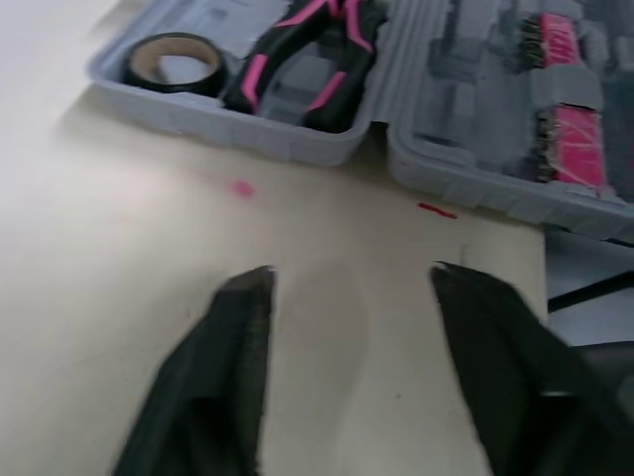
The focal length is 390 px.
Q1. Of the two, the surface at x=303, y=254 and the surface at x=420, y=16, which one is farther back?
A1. surface at x=420, y=16

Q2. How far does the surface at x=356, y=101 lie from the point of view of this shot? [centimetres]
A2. 16.1

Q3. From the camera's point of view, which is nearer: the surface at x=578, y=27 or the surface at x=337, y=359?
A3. surface at x=337, y=359

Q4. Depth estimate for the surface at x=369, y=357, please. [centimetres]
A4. 12.1

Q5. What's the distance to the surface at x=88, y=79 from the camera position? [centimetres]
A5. 16.6

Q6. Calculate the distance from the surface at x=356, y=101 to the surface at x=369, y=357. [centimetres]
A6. 10.2

